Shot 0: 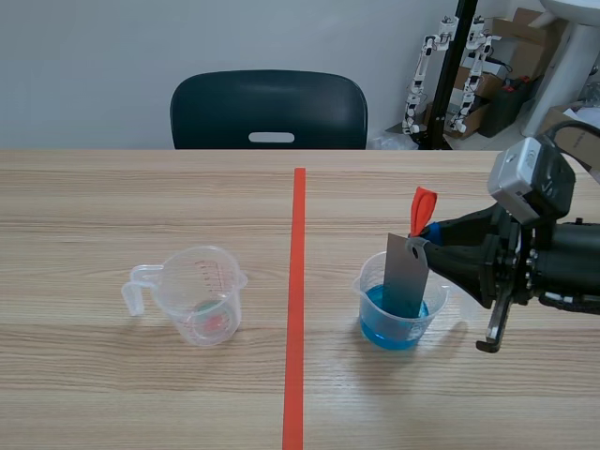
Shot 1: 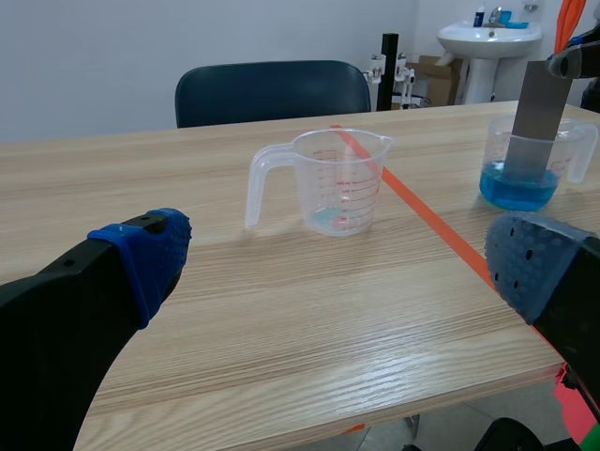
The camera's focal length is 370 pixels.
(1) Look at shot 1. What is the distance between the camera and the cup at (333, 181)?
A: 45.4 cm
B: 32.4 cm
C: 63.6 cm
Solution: B
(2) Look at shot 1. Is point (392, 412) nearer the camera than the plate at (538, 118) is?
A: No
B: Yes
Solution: B
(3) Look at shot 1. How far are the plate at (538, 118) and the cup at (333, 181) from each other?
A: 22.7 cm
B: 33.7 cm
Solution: A
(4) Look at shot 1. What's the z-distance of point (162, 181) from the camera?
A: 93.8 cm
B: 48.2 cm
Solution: B
